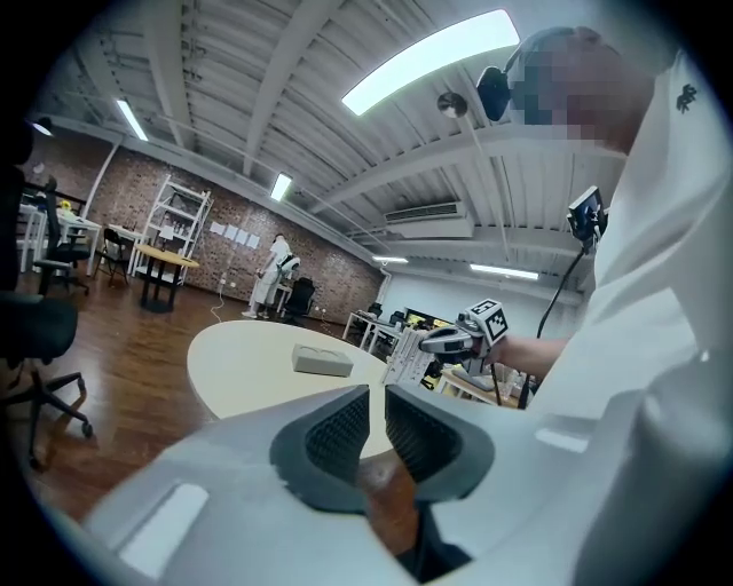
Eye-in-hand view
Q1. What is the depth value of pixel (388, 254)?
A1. 4.982 m.

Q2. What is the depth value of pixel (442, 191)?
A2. 2.299 m.

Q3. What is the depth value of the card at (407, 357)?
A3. 0.361 m.

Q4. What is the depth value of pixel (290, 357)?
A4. 0.668 m.

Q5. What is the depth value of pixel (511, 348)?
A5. 0.327 m.

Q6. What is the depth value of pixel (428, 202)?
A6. 2.638 m.

